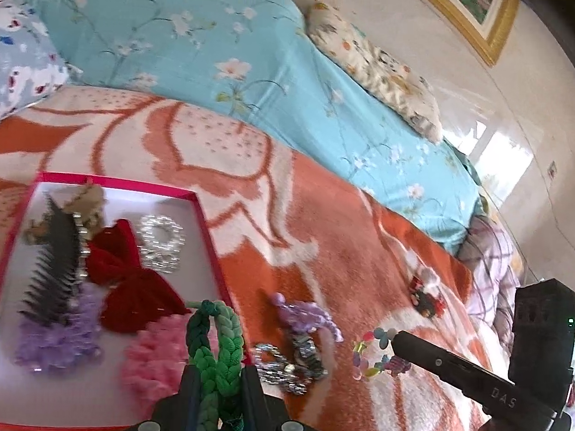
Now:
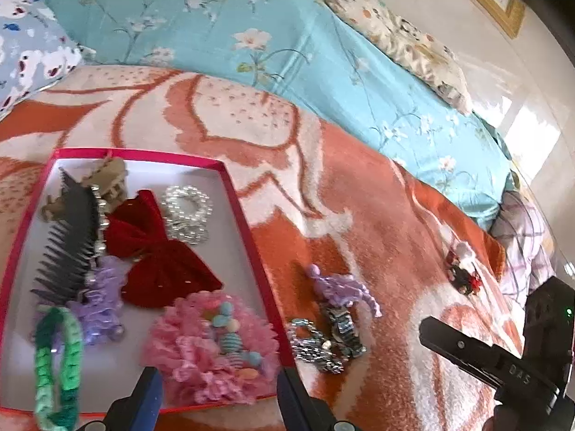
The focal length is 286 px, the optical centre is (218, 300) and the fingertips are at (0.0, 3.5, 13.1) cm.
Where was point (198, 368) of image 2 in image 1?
[169, 388]
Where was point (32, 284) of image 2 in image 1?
[18, 305]
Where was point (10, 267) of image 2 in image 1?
out of view
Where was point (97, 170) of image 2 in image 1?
[78, 197]
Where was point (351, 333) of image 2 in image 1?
[313, 357]
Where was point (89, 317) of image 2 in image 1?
[71, 338]
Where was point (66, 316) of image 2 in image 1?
[50, 337]
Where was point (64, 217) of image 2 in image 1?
[49, 242]
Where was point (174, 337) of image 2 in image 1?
[147, 359]
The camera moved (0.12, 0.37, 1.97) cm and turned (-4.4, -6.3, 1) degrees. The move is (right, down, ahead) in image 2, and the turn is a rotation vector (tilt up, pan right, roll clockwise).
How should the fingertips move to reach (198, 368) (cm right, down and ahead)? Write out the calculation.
In image 1: (169, 388)
Lens distortion: small
Corrected for the turn = (169, 388) rotated by (4.4, 6.3, -1) degrees = (203, 364)
Disparity in x = 203 - 198 = 5 px, too small to triangulate
Depth by eye ≈ 16.7 cm
Right of the camera = (x - centre x) * depth / focal length = (198 - 218) * 16.7 / 286 = -1.2 cm
Down from the camera = (y - centre y) * depth / focal length = (368 - 300) * 16.7 / 286 = 4.0 cm
From the fingertips = (right, down, depth) - fingertips = (-1.2, 4.0, 16.7) - (0.0, 3.5, 13.1) = (-1.2, 0.5, 3.6) cm
Between the fingers? no
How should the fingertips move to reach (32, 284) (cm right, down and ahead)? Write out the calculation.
In image 1: (18, 305)
Lens distortion: too large to triangulate
Depth by eye ≈ 19.5 cm
Right of the camera ≈ -15.0 cm
Down from the camera ≈ -1.3 cm
From the fingertips = (right, down, depth) - fingertips = (-15.0, -1.3, 19.5) - (0.0, 3.5, 13.1) = (-15.0, -4.8, 6.4) cm
Between the fingers? no
